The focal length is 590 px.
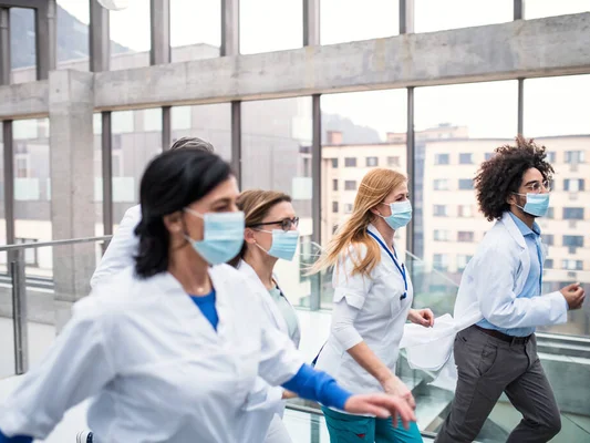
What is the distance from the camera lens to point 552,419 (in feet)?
8.61

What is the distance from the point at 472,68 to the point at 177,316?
18.5 ft

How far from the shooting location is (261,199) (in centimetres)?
222

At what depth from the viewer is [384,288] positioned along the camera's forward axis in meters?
2.31

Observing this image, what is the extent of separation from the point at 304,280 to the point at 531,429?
319cm

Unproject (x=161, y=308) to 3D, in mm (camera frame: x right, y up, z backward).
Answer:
(-296, -192, -1297)

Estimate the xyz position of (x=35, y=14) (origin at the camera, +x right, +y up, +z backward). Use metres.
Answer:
(-4.50, 3.59, -10.14)

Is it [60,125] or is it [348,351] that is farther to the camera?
[60,125]

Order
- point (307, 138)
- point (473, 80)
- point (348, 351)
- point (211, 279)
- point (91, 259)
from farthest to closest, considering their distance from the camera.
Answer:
point (307, 138) > point (473, 80) > point (91, 259) > point (348, 351) > point (211, 279)

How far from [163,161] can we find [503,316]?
1735 millimetres

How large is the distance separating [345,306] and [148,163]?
114 cm

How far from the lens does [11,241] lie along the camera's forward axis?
10.6 m

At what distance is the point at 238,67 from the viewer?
7.55m

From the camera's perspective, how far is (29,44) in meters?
10.3

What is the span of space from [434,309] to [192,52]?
558 centimetres

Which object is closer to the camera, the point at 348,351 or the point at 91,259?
the point at 348,351

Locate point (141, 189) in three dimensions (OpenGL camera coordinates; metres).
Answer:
(-0.36, 0.07, -1.38)

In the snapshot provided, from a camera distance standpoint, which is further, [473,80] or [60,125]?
[60,125]

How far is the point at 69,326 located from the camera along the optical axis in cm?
124

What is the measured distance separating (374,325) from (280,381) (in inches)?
32.7

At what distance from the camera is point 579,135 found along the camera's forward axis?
20.3ft

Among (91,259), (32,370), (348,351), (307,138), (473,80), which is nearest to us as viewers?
(32,370)

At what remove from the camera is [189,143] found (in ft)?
8.60
